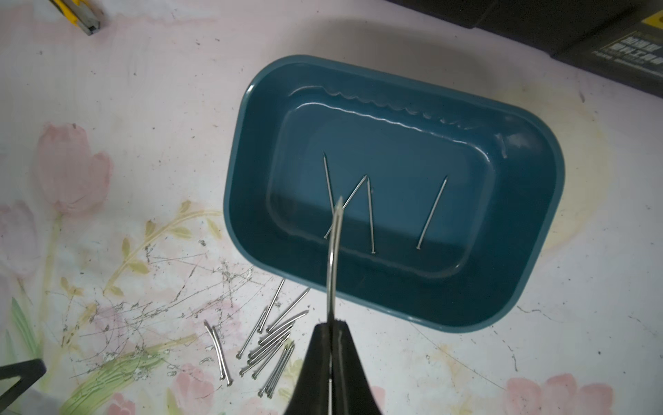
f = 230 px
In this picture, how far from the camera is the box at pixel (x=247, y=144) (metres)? 0.200
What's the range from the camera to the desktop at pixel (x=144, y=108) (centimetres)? 26.8
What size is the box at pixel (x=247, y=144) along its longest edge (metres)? 0.244
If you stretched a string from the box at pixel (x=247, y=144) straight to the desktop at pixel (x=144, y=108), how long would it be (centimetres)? 16.8
